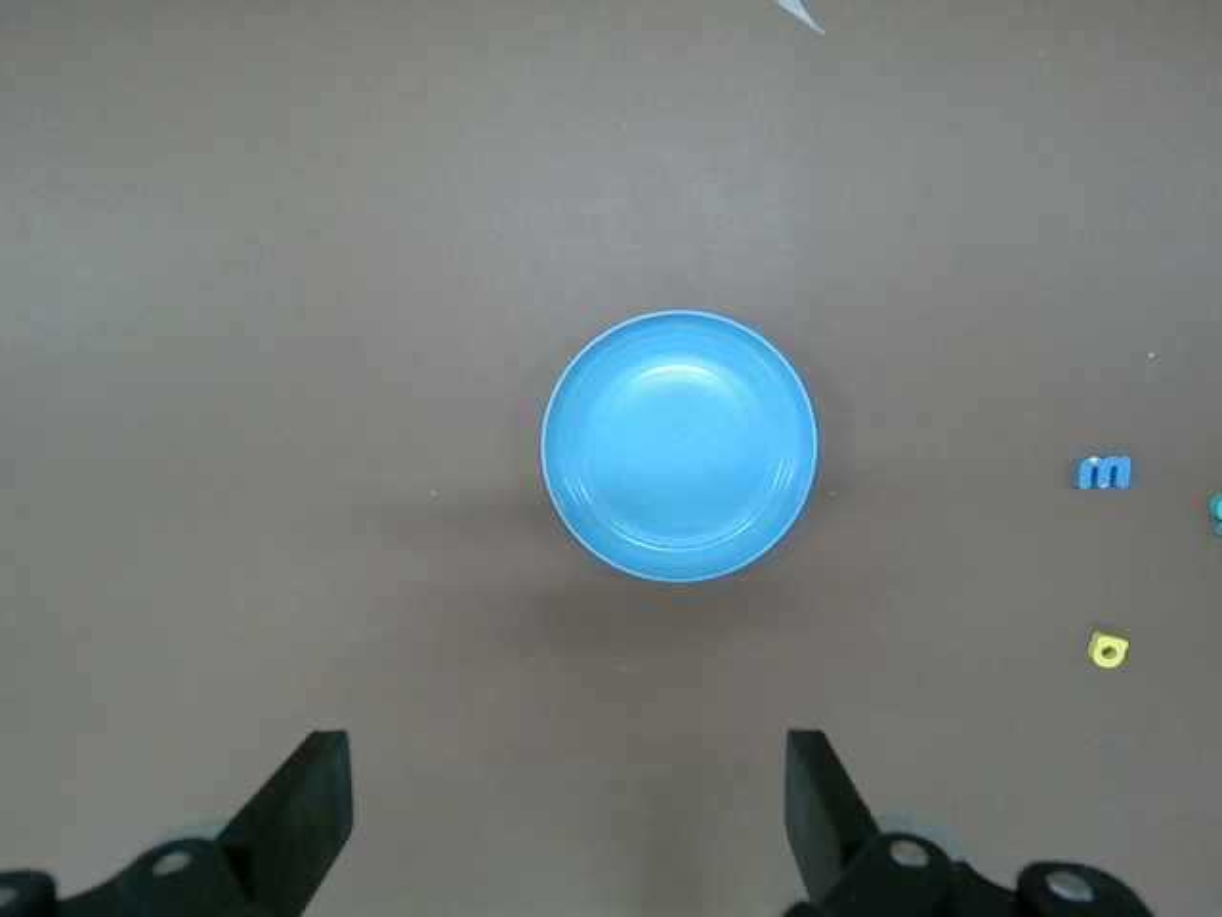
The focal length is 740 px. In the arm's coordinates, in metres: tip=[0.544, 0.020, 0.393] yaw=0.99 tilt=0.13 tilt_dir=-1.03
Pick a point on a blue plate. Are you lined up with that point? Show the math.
Blue plate: at (680, 434)
Where the gripper would land: (632, 442)
Offset right in the image ~ 0.036 m
Offset up in the image ~ 0.006 m
Image right, in the arm's axes = (cos(yaw), sin(yaw)) = (cos(0.99), sin(0.99)) = (0.549, 0.836)
Image up, in the arm's axes = (-sin(yaw), cos(yaw)) = (-0.836, 0.549)
Move = offset right * image right + offset up * image up = 0.036 * (0.549, 0.836) + 0.006 * (-0.836, 0.549) = (0.015, 0.033) m
Goal = tip + move = (0.544, 0.020) + (0.015, 0.033) = (0.559, 0.053) m
Distance to move = sqrt(0.015**2 + 0.033**2) = 0.036 m
Lined up (within 0.02 m)? 0.036 >= 0.02, so no
